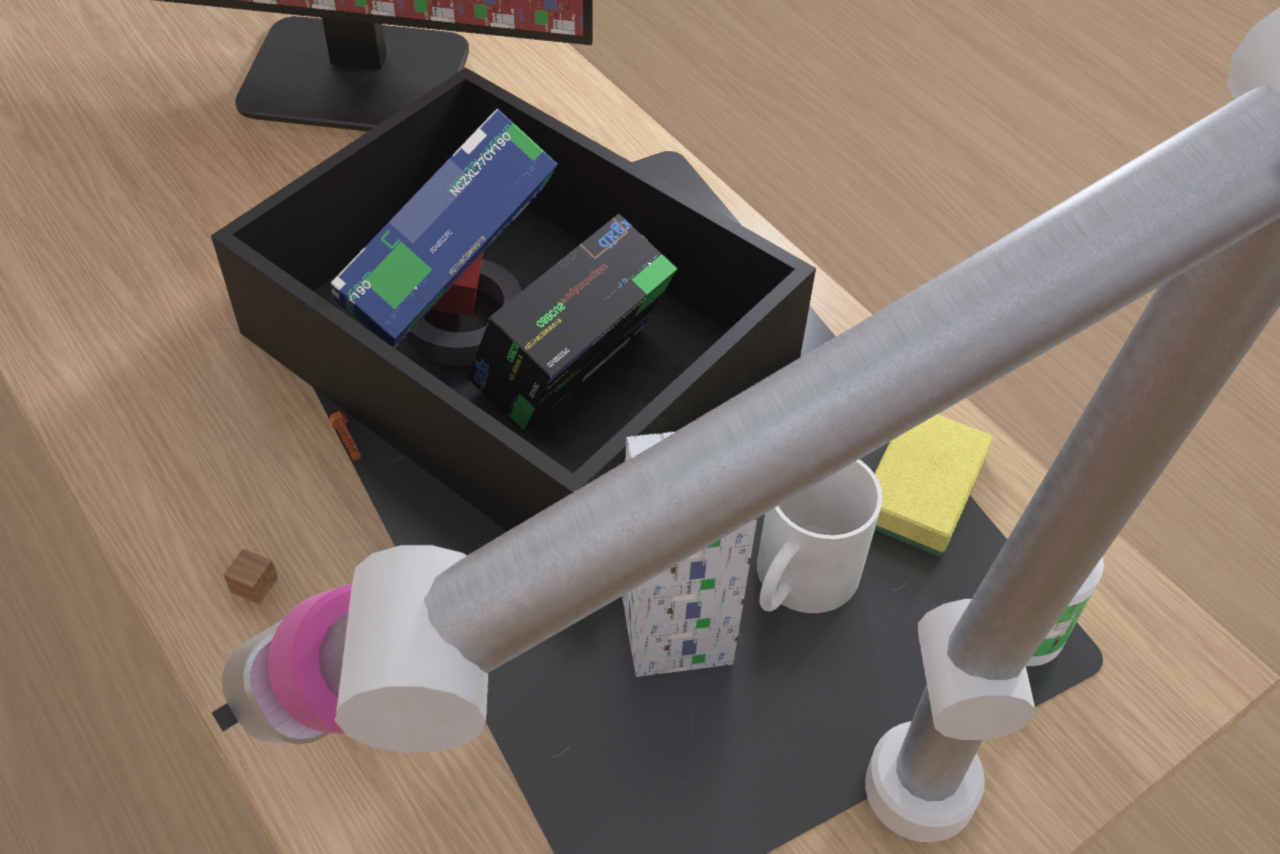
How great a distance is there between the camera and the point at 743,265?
3.800 feet

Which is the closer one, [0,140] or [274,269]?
[274,269]

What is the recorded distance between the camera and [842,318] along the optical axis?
125.0 centimetres

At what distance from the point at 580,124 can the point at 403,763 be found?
0.716 metres

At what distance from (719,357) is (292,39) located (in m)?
0.706

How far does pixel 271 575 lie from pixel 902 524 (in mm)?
495

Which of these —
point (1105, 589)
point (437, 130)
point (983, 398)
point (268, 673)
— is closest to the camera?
point (268, 673)

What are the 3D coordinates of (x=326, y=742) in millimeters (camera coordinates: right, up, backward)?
(-225, -227, -978)

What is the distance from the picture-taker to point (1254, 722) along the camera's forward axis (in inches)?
75.68

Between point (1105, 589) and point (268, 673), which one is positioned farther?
point (1105, 589)

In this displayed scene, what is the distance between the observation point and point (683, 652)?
0.996 meters

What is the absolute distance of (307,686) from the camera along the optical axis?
60.8 centimetres

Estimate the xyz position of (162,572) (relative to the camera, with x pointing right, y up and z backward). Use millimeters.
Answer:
(-373, -114, -1063)

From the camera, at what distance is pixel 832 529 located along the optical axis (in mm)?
1093

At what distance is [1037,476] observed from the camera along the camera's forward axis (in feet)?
3.750

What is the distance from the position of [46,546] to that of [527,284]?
1.162 meters

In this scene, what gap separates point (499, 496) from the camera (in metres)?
1.061
